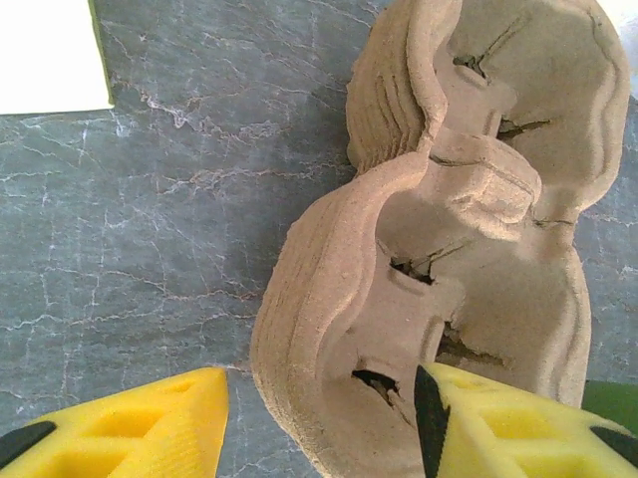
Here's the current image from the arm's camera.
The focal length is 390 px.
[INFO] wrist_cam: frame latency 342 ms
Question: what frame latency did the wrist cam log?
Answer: The wrist cam logged a frame latency of 342 ms.

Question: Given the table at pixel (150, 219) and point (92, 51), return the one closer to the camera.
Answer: Point (92, 51)

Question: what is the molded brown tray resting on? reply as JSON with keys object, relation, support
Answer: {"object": "molded brown tray", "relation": "on", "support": "grey veined surface"}

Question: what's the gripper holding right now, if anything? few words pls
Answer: Nothing that I can see

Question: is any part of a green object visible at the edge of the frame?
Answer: Yes, part of a green object shows at the right edge.

